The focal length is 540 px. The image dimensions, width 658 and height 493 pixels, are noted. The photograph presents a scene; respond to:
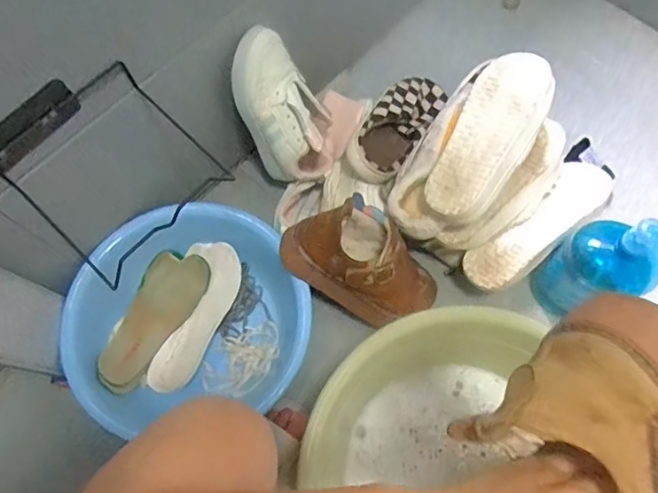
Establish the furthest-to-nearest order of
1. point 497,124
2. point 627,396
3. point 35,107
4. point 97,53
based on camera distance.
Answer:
point 497,124 > point 97,53 > point 35,107 > point 627,396

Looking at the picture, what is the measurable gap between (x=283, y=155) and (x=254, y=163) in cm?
14.0

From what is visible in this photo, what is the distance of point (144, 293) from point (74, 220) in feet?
0.510

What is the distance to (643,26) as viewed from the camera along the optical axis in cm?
99.1

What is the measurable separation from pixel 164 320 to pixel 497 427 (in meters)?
0.623

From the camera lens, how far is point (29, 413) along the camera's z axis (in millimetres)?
796

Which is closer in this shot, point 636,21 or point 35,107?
point 35,107

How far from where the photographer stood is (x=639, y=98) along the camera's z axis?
0.938m

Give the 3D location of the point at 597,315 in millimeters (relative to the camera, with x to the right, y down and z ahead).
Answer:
(149, 38, 300)

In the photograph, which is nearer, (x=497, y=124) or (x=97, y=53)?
(x=97, y=53)

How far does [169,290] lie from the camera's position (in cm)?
81.0

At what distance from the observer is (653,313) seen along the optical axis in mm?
295

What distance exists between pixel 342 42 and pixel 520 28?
369mm

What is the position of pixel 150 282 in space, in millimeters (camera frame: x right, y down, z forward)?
(-271, 54, 819)

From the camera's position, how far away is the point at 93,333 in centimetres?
75.6

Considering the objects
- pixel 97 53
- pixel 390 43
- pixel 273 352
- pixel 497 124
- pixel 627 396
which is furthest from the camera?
pixel 390 43

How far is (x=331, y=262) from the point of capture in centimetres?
69.5

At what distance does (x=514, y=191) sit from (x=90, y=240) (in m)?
0.594

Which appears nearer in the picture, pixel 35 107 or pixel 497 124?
pixel 35 107

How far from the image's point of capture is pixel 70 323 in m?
0.728

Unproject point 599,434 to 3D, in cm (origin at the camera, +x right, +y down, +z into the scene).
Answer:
(12.7, 8.9, 25.5)

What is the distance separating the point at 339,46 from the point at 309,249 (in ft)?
1.250

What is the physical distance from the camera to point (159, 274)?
2.699 feet
